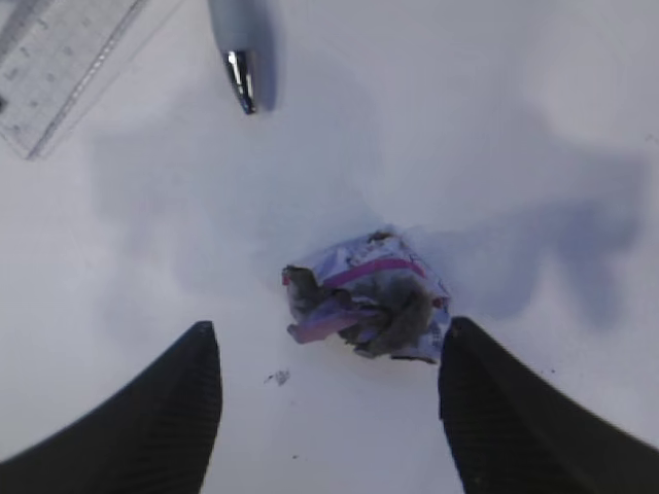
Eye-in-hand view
gripper to the ruler move?? left right up down fwd back
(Unit: m) Roughly is fine. Answer in JSON. Count left and down and forward as positive. Answer: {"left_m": 0.07, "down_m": -0.06, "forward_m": 0.05}
Which gripper-frame move puts the fingers right at the crumpled paper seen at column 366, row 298 in m? Roughly is fine. Answer in JSON. Use signs: + is left and down and forward. Answer: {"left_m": -0.01, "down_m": 0.00, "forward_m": 0.01}
